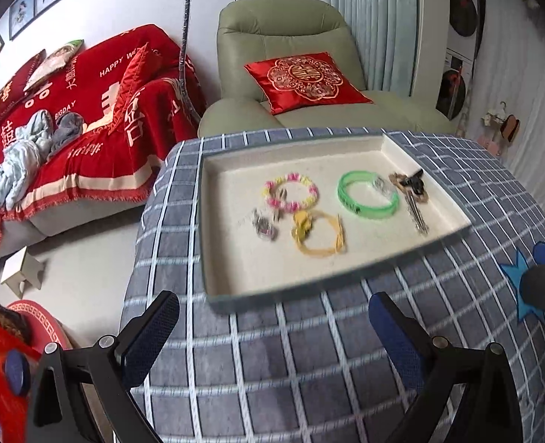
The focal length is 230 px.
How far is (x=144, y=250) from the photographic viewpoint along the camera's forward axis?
0.728 ft

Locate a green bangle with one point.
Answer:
(367, 199)

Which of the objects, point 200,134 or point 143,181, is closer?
point 200,134

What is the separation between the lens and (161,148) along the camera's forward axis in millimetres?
719

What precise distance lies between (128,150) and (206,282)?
0.735 metres

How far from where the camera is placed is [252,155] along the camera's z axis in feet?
1.021

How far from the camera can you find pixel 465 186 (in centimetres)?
28.6

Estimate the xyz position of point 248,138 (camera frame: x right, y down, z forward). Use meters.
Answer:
(-0.044, -0.149, 0.393)

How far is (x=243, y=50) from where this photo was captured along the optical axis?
889mm

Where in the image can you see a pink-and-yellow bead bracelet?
[291,196]

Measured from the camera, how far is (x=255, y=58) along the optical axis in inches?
35.58

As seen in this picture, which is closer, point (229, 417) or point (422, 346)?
point (422, 346)

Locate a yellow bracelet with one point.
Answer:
[317, 233]

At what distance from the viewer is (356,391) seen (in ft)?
0.416

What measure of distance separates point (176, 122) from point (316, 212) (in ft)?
2.179

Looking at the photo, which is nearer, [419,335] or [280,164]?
[419,335]

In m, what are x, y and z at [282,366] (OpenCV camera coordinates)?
(0.007, 0.107, 0.147)

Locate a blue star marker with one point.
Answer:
(515, 280)

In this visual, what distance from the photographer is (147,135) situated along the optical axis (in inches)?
26.73

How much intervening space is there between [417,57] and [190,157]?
4.182ft

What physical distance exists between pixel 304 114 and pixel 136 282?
28.28 inches

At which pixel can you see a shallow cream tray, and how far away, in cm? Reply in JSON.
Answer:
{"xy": [218, 180], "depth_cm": 30.3}

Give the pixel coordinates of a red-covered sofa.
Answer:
(84,121)
